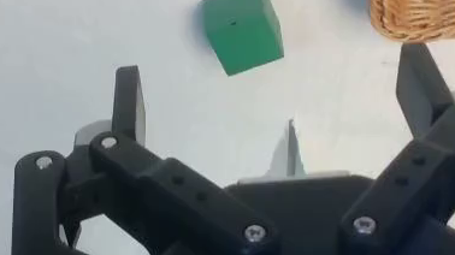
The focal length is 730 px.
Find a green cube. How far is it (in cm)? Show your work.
Location: (242, 27)
Edges: (208, 41), (276, 14)
Span in pixels = sqrt((276 - 208)^2 + (41 - 14)^2) = 73 px
Physical span: about 6.1 cm
Distance from the camera = focal length * physical span / span in pixels = 730 * 6.1 / 73 = 61.0 cm
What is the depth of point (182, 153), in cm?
73.6
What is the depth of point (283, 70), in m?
0.659
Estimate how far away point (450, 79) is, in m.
0.663
